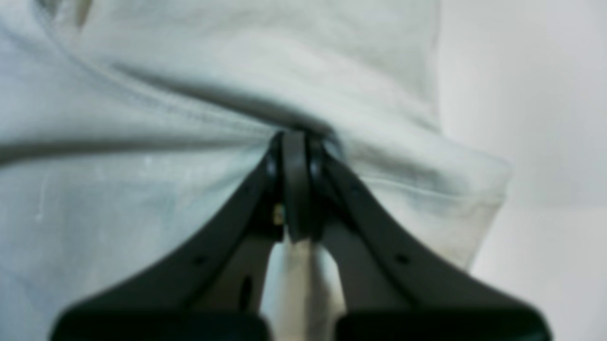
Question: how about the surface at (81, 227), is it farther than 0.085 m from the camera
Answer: Yes.

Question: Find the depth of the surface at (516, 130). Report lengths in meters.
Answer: About 0.106 m.

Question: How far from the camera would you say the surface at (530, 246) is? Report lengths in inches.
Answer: About 4.5 in.

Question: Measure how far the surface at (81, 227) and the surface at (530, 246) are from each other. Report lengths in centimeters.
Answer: About 20.0 cm.

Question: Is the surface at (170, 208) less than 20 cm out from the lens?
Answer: Yes.

